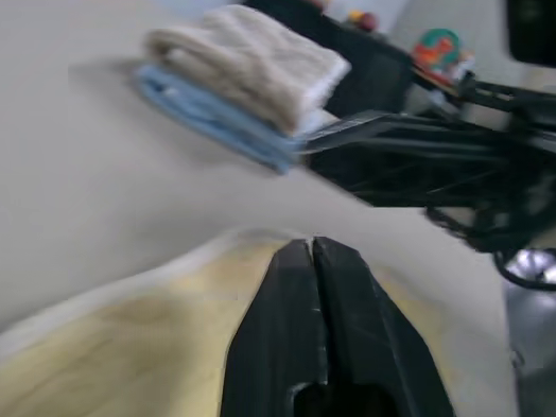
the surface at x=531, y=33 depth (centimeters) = 15.3
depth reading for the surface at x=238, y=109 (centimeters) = 35.9
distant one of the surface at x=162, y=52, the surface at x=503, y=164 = surface at x=162, y=52
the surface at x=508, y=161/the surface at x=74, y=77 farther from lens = surface at x=74, y=77
